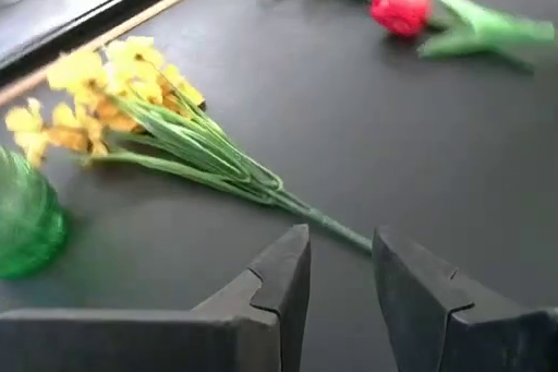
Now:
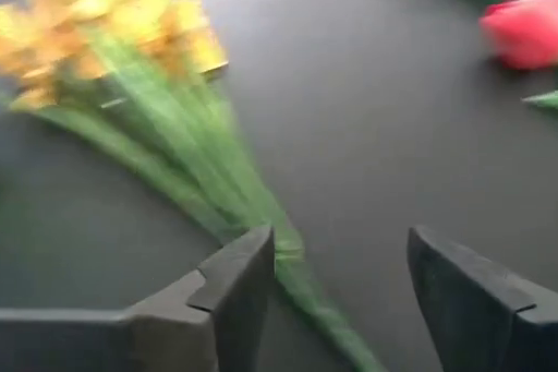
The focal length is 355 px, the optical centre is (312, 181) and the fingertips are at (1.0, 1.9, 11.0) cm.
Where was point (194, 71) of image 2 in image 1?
[189, 108]
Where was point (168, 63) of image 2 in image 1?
[169, 105]
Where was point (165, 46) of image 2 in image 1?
[165, 98]
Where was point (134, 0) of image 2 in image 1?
[136, 78]
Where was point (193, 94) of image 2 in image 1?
[190, 119]
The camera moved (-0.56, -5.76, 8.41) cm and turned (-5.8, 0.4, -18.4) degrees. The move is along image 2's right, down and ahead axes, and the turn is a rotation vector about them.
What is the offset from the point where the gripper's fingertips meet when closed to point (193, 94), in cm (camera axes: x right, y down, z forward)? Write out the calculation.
In image 1: (190, 119)
Lens distortion: small
Corrected for the turn = (190, 119) rotated by (5.8, -0.4, 18.4) degrees = (216, 44)
Parallax in y = 44 - 94 = -50 px
Pixels from centre = 44 - 181 = -137 px
Depth = (focal length · move down - pixels from centre · move ahead) / parallax = (355 · (-5.76) - (-137) · 8.41) / (-50) = (-2044.8 - (-1152.17)) / (-50) = -892.63 / (-50) = 17.9 cm
Right of the camera = (x - centre x) · depth / focal length = (193 - 312) · 17.9 / 355 = -6.0 cm
Down from the camera = (y - centre y) · depth / focal length = (94 - 181) · 17.9 / 355 = -4.4 cm
From the fingertips = (right, down, depth) - fingertips = (-6.0, -4.4, 17.9) - (1.0, 1.9, 11.0) = (-7.0, -6.3, 6.9) cm
Would the fingertips close on that exact spot? no
